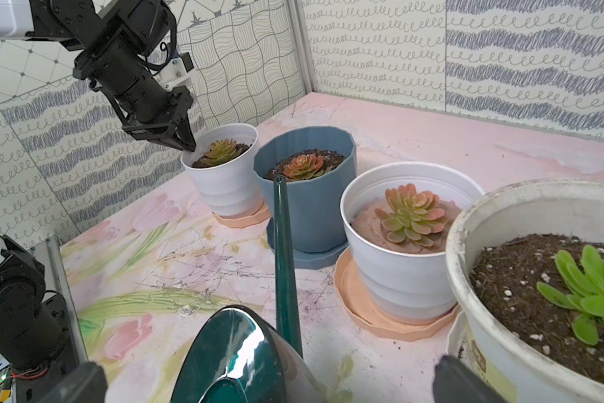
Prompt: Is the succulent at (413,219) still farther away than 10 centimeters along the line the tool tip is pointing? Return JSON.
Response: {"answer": true}

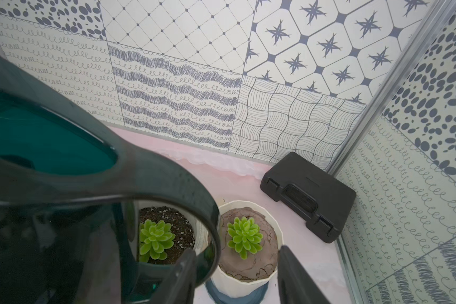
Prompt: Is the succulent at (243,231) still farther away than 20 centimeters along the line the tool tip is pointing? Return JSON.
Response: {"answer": false}

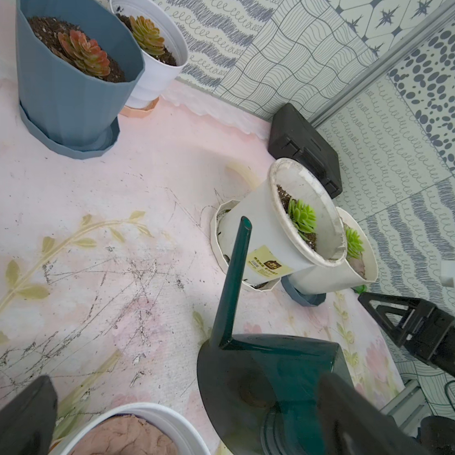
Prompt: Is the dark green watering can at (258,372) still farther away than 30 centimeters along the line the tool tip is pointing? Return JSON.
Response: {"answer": false}

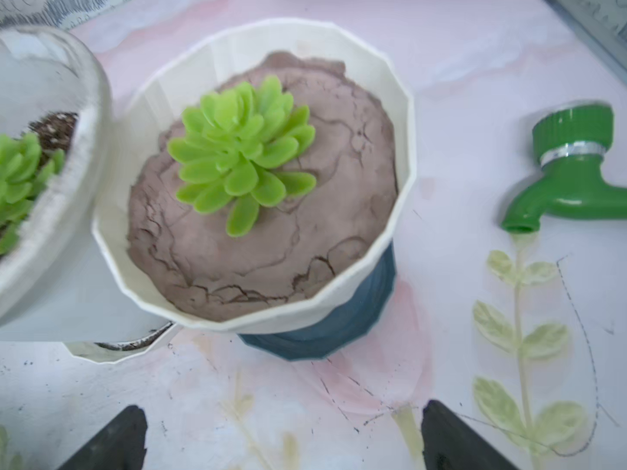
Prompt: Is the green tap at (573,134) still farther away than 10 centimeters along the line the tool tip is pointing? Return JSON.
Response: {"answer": true}

